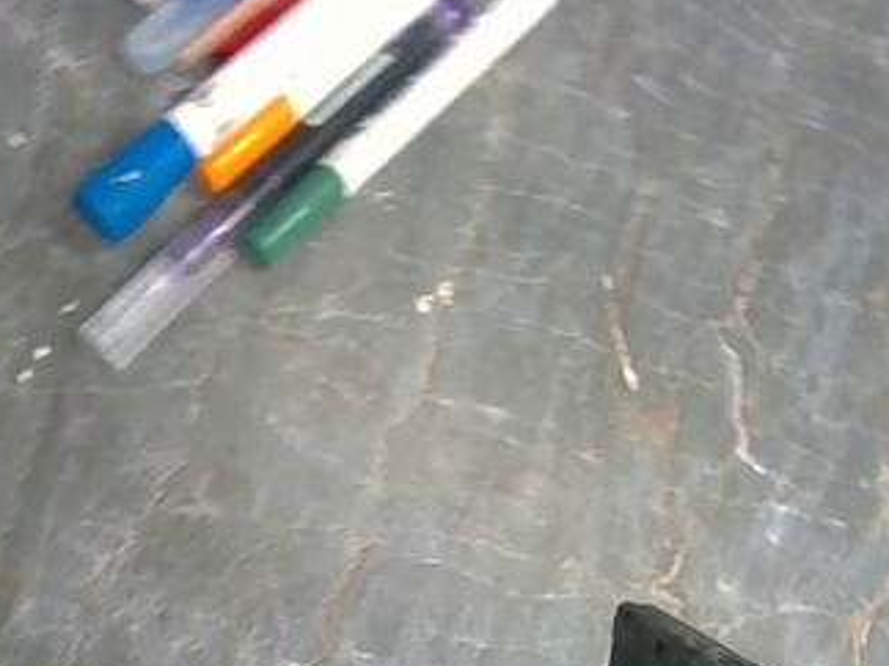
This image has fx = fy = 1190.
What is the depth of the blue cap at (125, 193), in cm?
30.0
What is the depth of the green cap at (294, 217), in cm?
32.3
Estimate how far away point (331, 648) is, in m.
0.317
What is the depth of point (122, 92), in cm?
31.4
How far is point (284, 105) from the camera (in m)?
0.310
